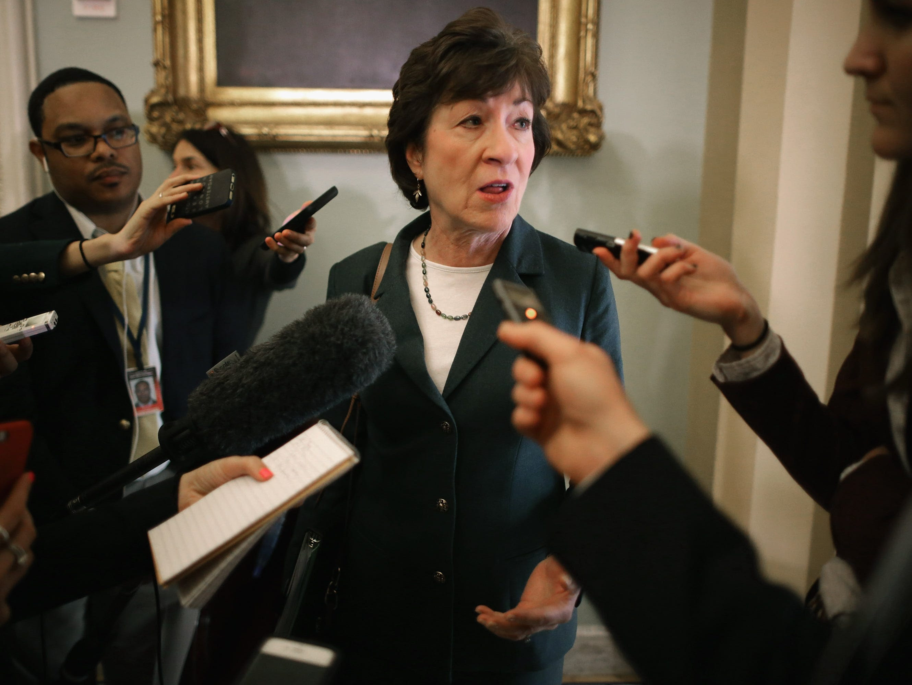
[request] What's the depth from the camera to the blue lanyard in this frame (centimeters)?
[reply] 101.0 centimetres
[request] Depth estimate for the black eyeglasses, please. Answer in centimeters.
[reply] 98.6 centimetres
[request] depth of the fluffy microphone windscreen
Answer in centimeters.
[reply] 59.3 centimetres
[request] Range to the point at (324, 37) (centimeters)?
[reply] 115.6 centimetres
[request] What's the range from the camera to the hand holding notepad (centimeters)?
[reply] 50.5 centimetres
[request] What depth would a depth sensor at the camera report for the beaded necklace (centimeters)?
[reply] 84.5 centimetres
